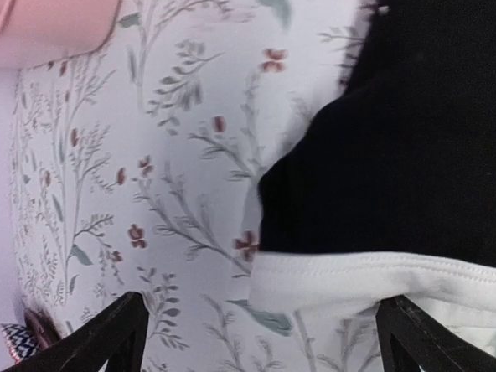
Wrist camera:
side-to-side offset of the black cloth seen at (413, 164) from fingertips right: 4.8 centimetres
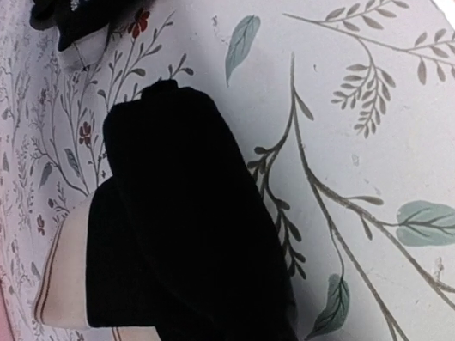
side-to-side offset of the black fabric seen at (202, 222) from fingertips left: 1.4 centimetres
